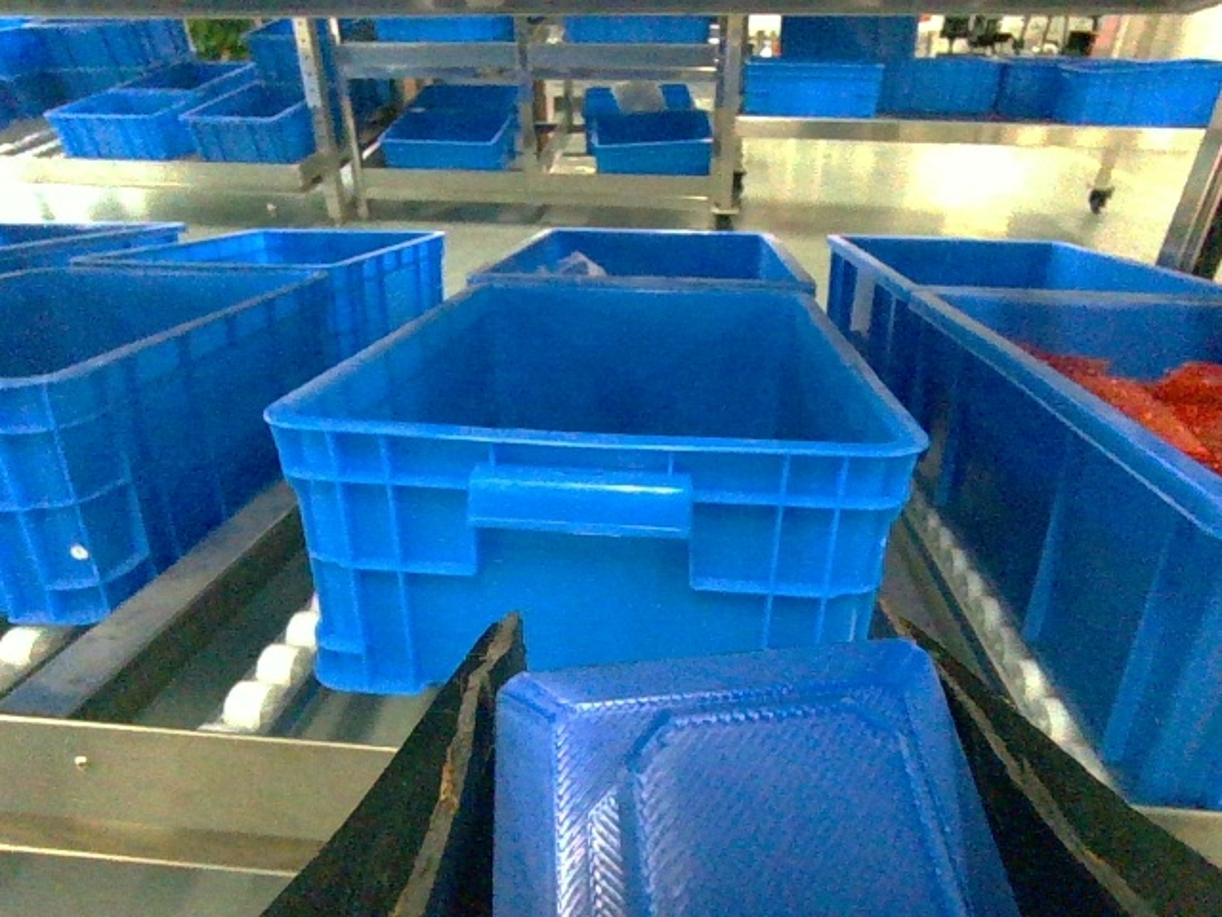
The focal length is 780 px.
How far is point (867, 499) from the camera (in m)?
0.349
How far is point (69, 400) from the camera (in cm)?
43.7
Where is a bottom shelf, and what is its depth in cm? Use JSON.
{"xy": [174, 774], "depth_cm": 38.5}
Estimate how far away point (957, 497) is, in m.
0.621
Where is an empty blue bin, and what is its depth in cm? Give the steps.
Pixel: (594, 461)
Endpoints: (299, 501), (917, 427)
Span in the image = sqrt((917 - 299)^2 + (501 - 427)^2) = 622 px
Physical span: about 30.1 cm
Depth = focal length * physical span / span in the image = 780 * 30.1 / 622 = 37.7 cm
